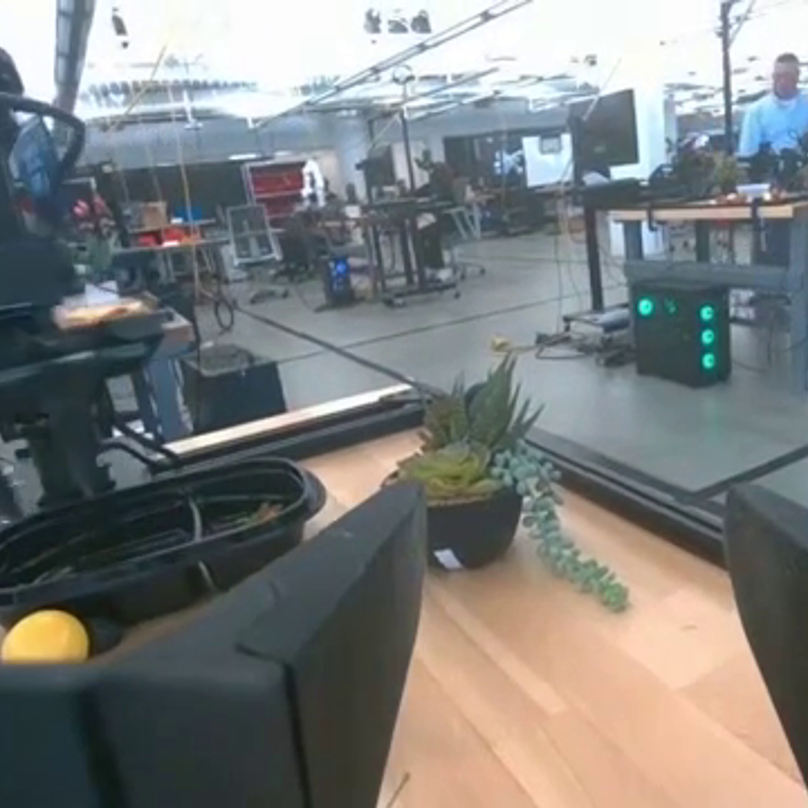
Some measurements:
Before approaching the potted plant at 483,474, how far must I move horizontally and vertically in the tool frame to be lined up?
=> 3.2 centimetres left / 16.5 centimetres down
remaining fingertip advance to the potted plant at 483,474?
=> About 35.1 centimetres
